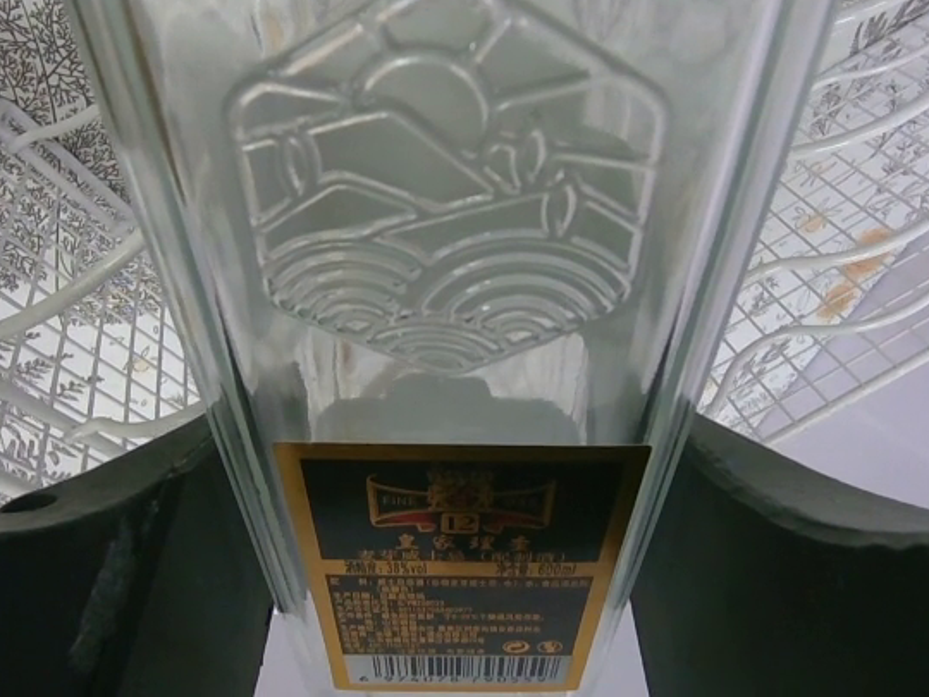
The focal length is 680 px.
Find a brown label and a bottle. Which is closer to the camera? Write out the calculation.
Brown label: at (458, 563), depth ≈ 8.9 cm
Bottle: at (451, 128), depth ≈ 6.2 cm
Comparison: 6.2 < 8.9
Closer: bottle
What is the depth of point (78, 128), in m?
0.25
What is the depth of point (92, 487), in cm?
8.1
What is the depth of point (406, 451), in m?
0.08
